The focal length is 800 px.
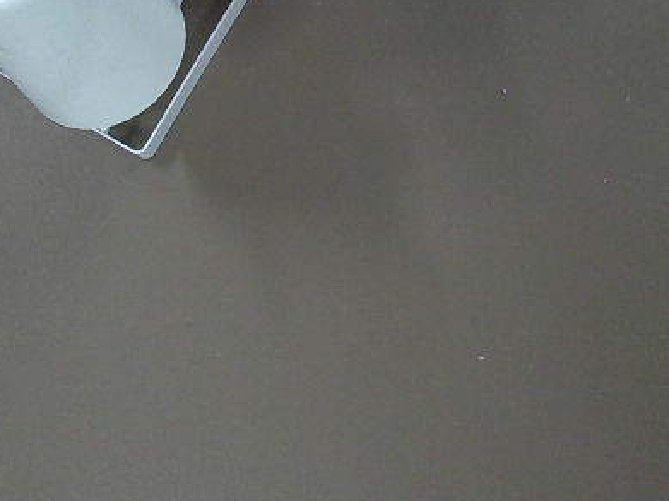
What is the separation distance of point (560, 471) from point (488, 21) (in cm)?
22.5

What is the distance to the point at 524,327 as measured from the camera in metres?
0.394

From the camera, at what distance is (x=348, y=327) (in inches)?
15.80

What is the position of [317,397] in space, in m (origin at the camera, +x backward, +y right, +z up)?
(-0.400, -0.009, -0.073)

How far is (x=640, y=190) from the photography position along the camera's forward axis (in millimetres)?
395

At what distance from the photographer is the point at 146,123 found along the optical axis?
0.416m

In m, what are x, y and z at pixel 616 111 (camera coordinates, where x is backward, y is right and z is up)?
(-0.399, 0.140, 0.069)

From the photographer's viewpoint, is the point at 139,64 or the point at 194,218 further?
the point at 194,218

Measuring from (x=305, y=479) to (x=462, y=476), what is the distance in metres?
0.076

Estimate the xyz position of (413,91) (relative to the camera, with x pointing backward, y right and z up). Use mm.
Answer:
(-408, 40, 82)

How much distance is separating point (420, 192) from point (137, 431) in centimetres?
18.8

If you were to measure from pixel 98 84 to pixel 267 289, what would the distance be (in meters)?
0.144

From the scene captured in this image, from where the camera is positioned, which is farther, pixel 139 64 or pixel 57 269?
pixel 57 269

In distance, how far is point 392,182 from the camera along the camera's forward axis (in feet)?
1.329

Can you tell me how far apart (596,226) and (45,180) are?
0.937ft

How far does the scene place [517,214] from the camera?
399 mm

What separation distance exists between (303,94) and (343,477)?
0.194 meters

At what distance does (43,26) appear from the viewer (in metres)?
0.269

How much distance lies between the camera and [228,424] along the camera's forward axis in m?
0.402

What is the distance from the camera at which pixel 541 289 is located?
395mm
